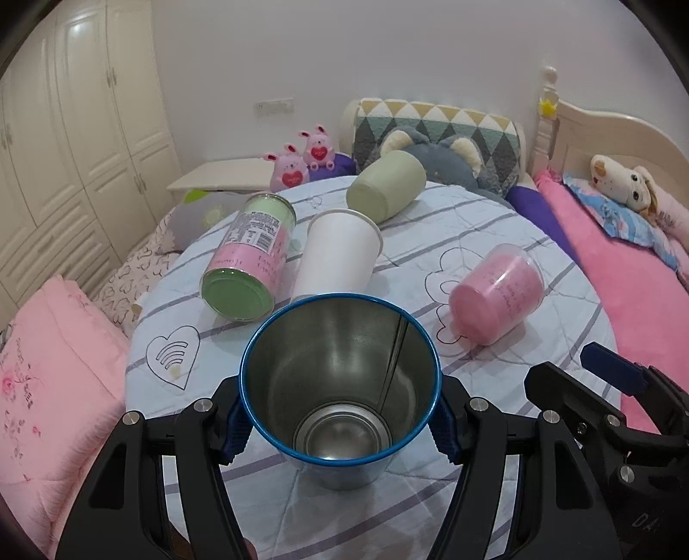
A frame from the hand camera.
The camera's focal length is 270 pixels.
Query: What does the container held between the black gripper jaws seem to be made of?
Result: Shiny metal
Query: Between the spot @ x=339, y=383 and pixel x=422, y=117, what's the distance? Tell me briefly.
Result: Best guess: 1041 mm.
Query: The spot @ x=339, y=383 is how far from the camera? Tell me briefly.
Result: Maybe 128 mm.
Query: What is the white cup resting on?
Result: A round table with a striped cloth
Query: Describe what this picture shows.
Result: A black gripper holds a blue-rimmed cup over a round table with several cups and a can on it, in a bedroom with pink bedding, plush toys and white wardrobes.
